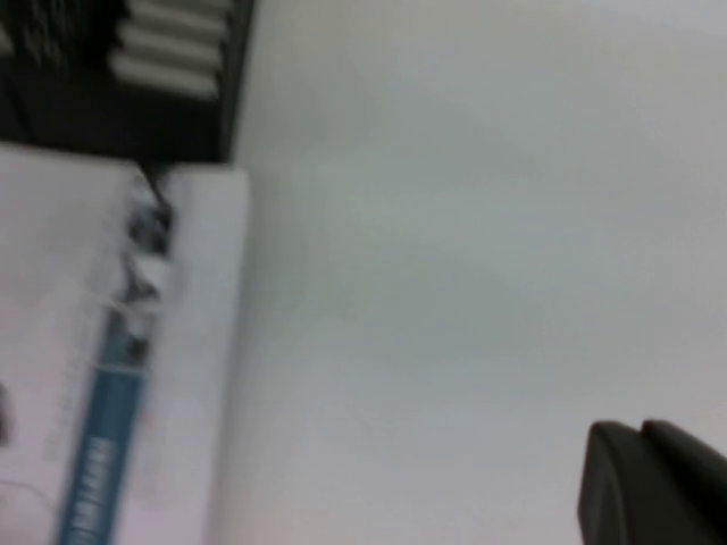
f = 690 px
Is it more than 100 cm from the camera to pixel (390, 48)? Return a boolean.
false
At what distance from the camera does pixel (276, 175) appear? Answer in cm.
The depth is 39.4 cm.
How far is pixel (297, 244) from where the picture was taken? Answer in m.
Roughly 0.376 m from the viewpoint.
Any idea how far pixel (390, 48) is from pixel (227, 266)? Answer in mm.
Roughly 238 mm.
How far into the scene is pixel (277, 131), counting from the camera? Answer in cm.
I'd estimate 40.9 cm.
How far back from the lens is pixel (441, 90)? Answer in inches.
About 18.2 in.
